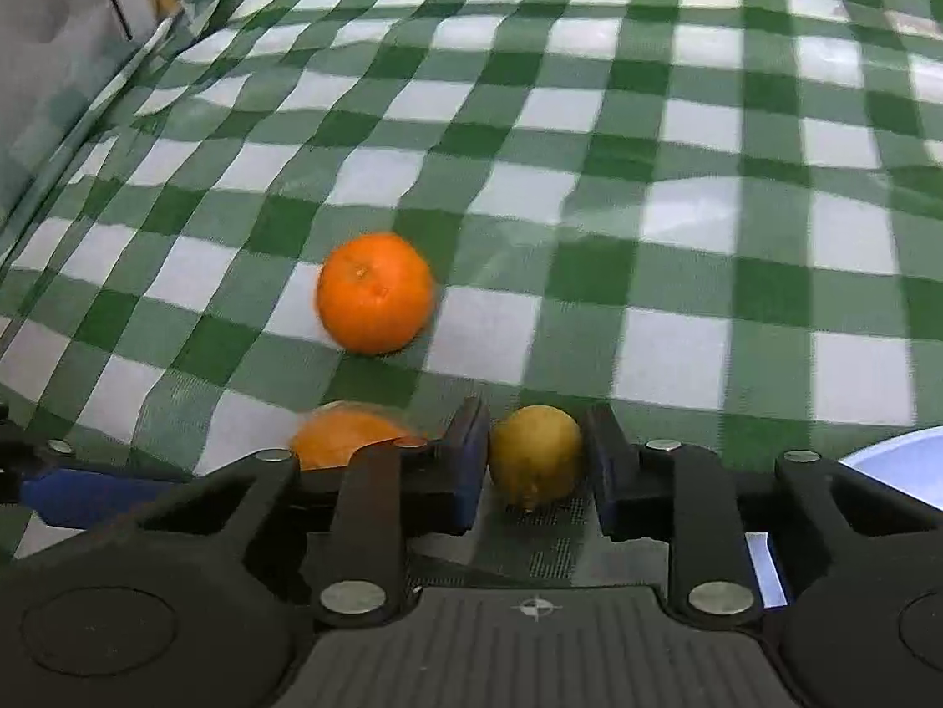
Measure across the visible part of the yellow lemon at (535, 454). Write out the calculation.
True size ≈ 2.4 cm
Edge pixels: (534, 404), (537, 509)
Apparent size = √((537 - 534)² + (509 - 404)²) = 105 px
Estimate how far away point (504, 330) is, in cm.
20.3
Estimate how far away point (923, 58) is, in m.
0.268
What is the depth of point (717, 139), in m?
0.251
